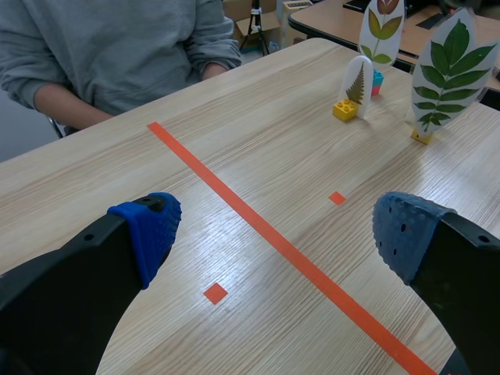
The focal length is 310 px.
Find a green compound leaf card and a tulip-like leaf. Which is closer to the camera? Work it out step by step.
Green compound leaf card: at (449, 66), depth ≈ 42.2 cm
Tulip-like leaf: at (384, 31), depth ≈ 53.4 cm
Compare the depths: 42.2 < 53.4
Answer: green compound leaf card
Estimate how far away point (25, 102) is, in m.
0.68
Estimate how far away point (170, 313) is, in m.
0.33
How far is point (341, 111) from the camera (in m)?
0.56
